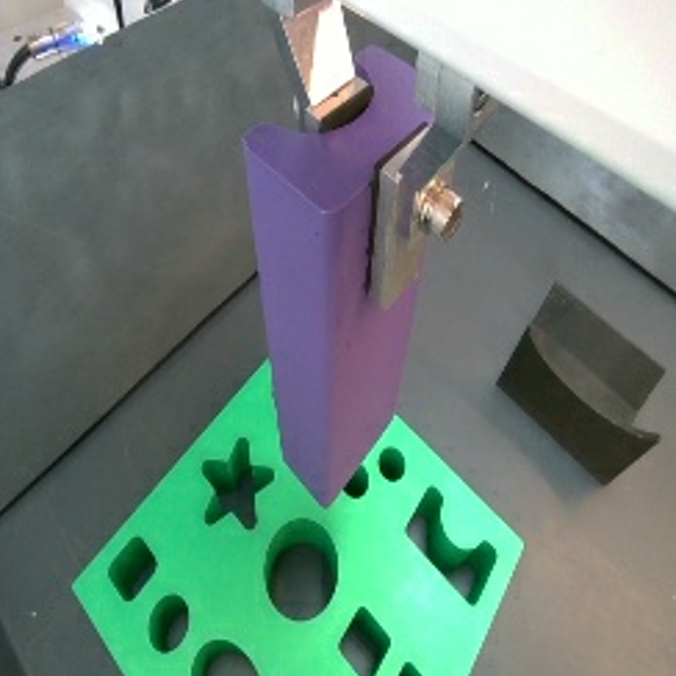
Q: If you measured from the camera, would the spot at [217, 572] or the purple bar near [331, 300] be closer?
A) the purple bar near [331, 300]
B) the spot at [217, 572]
A: A)
Q: What depth would a depth sensor at the camera report for the spot at [347, 98]?
A) 4.5 cm
B) 7.8 cm
C) 23.8 cm
D) 13.6 cm
A: D)
Q: Distance of the spot at [37, 173] from the lens?
A) 20.8 cm
B) 32.0 cm
C) 49.3 cm
D) 75.9 cm
A: B)
Q: How far off is the spot at [599, 436] from whoever took this picture?
A) 37.7 cm
B) 57.2 cm
A: A)
Q: Give me the direct distance from the spot at [217, 572] to the spot at [450, 206].
A) 11.6 cm
B) 38.9 cm
C) 26.0 cm
D) 17.4 cm
A: C)
Q: am i right that the spot at [84, 292] is further from camera than the spot at [450, 206]
A) Yes
B) No
A: A)
